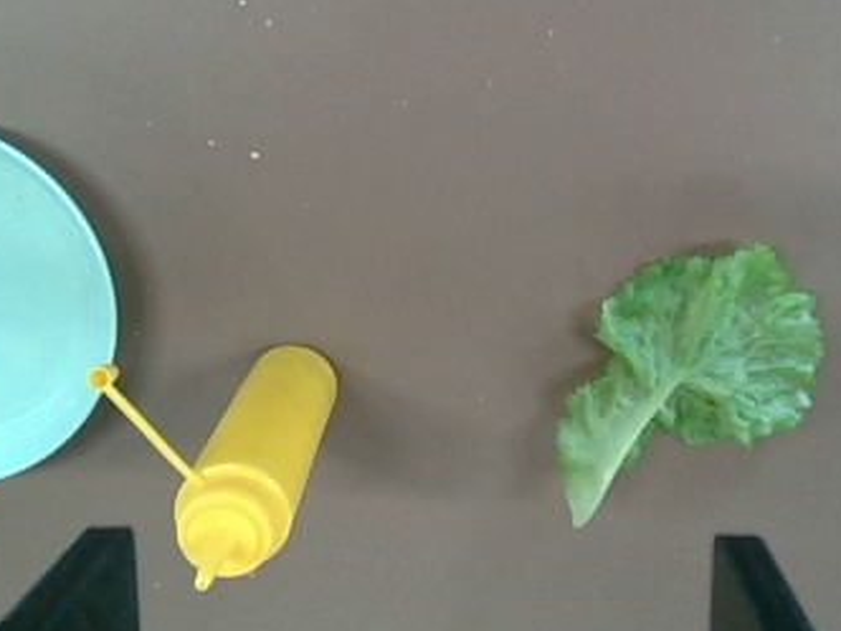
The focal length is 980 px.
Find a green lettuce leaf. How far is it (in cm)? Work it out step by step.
Pixel: (713, 340)
Opposite edges: (559, 422), (814, 302)
Size in the image = sqrt((814 - 559)^2 + (422 - 302)^2) = 282 px
Real size: about 14.8 cm
Depth = focal length * real size / size in the image = 980 * 14.8 / 282 = 51.4 cm
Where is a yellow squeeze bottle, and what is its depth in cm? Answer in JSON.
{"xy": [241, 492], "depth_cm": 38.4}
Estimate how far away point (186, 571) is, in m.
0.555
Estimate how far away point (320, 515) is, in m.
0.548
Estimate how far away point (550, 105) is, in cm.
49.9
